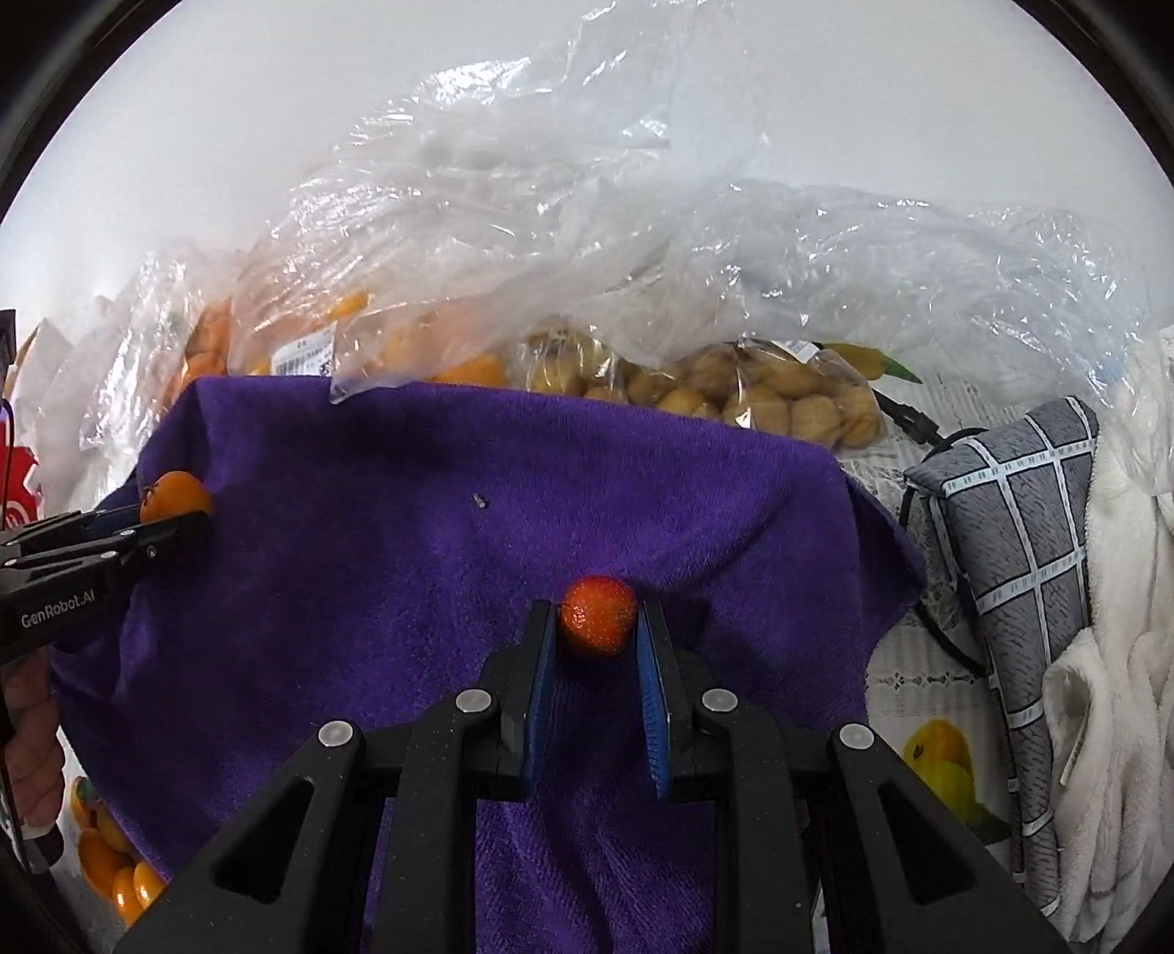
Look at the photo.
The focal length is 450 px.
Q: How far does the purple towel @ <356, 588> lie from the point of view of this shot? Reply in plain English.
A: The scene depth at the purple towel @ <356, 588> is 14.4 cm.
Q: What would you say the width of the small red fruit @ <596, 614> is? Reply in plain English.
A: The real width of the small red fruit @ <596, 614> is roughly 1.9 cm.
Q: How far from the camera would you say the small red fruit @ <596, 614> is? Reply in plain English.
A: The range from the camera to the small red fruit @ <596, 614> is 11.0 cm.
